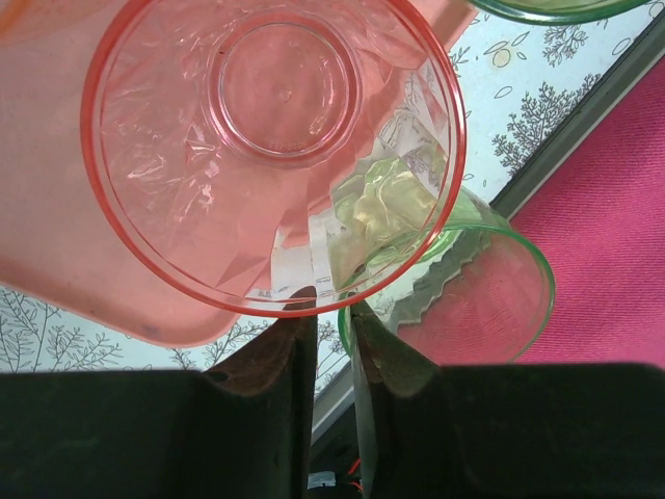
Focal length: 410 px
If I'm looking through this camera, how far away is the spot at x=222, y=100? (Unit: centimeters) Approximately 16.5 cm.
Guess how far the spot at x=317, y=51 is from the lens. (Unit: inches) Roughly 6.2 in.
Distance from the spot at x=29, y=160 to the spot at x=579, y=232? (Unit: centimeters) Around 24.1 cm.
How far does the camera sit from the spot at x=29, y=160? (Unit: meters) Maybe 0.172 m.
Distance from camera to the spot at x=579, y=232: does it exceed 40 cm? No
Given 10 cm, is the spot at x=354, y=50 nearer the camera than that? No
